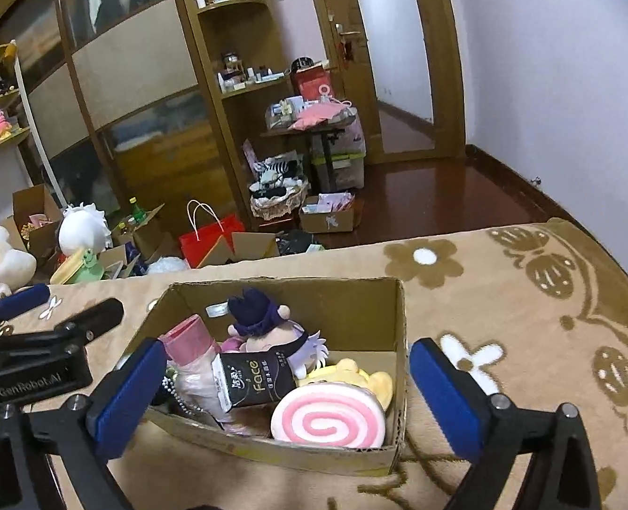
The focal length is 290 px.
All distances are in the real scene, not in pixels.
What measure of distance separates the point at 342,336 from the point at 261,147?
4.489 ft

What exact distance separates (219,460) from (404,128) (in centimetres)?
207.7

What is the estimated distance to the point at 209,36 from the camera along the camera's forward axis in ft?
3.189

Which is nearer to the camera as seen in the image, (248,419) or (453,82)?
(248,419)

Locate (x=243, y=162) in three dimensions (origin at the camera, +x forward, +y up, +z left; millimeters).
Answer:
(1315, 444, 331)

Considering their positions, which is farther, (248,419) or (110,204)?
(110,204)

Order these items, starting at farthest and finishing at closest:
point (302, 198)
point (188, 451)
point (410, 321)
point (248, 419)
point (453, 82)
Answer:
point (453, 82), point (302, 198), point (410, 321), point (188, 451), point (248, 419)

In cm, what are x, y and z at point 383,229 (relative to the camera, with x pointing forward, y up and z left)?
(132.2, 11.8, -32.5)

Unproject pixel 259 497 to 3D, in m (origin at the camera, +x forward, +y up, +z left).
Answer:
(0.193, -0.222, 0.044)

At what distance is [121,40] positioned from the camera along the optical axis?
0.840m

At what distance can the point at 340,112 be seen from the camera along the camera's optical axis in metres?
1.054

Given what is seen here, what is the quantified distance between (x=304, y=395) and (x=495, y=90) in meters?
1.936

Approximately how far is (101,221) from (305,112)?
924 mm

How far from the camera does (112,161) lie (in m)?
1.239

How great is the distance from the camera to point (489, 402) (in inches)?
2.63

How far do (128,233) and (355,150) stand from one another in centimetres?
118.7

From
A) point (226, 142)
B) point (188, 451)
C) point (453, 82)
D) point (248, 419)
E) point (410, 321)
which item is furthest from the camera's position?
point (453, 82)

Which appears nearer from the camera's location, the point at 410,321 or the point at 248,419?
the point at 248,419

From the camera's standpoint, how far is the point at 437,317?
12.58 inches

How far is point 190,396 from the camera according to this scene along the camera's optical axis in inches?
7.74

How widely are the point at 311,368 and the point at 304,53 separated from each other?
177.0 cm

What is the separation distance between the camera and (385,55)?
1524mm

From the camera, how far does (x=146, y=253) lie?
108.2 cm
